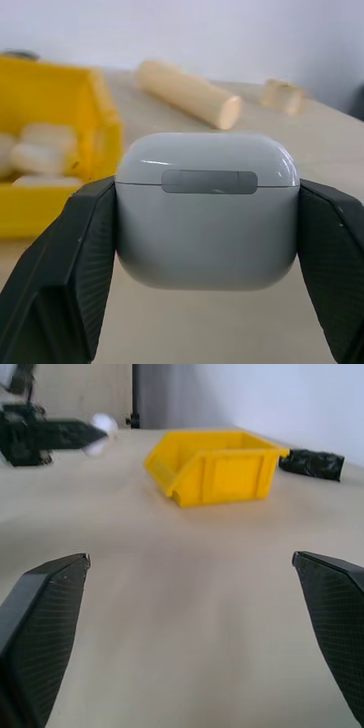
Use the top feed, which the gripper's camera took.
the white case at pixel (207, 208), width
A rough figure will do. Just about 5 cm.
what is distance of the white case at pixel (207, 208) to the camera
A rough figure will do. Estimated at 9 cm.
